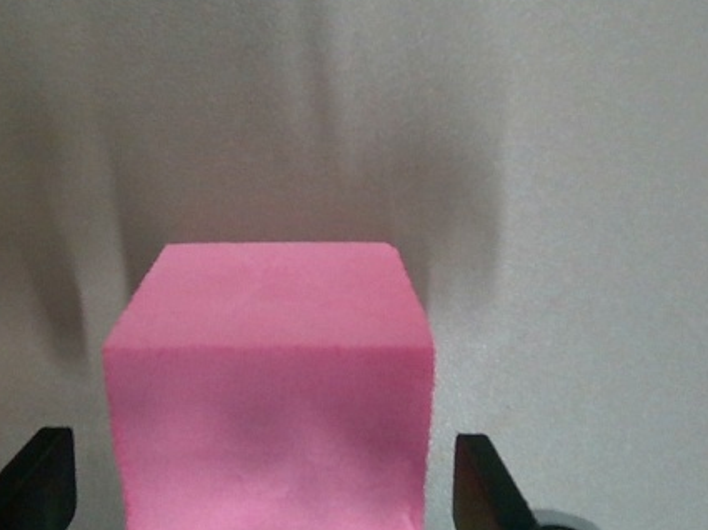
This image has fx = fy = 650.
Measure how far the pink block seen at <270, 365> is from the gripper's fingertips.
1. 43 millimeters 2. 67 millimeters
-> 2. 67 millimeters
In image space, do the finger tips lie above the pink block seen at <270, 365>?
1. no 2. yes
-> 1. no
